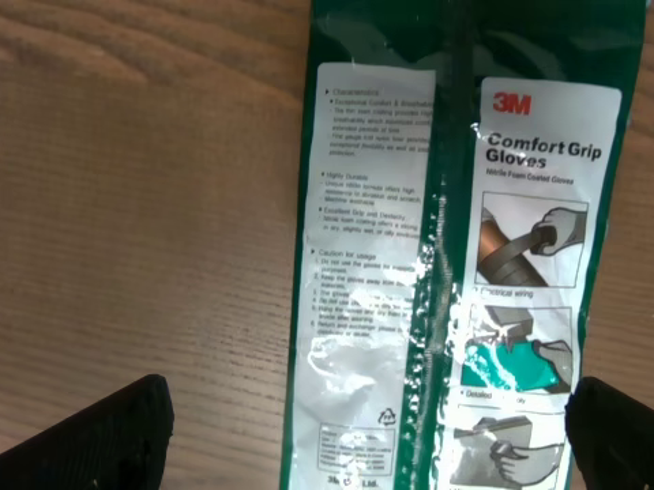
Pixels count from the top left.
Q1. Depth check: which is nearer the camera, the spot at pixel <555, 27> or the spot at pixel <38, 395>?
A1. The nearer one is the spot at pixel <555, 27>.

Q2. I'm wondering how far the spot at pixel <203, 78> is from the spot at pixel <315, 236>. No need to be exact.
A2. ~0.09 meters

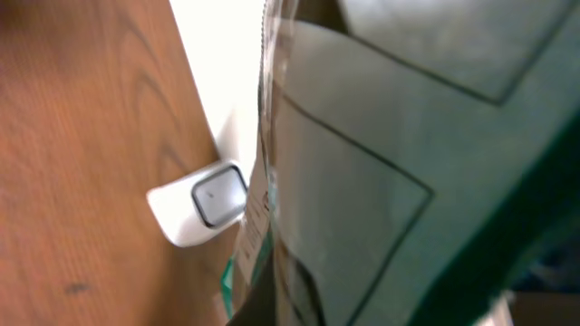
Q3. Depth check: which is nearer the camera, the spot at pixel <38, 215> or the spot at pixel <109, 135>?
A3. The nearer one is the spot at pixel <38, 215>.

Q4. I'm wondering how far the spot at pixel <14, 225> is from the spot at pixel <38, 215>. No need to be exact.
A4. ~0.02 meters

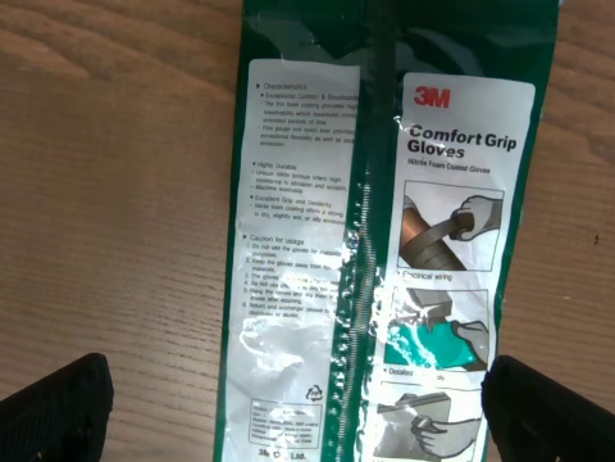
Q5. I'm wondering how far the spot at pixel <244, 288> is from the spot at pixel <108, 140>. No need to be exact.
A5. ~0.10 meters

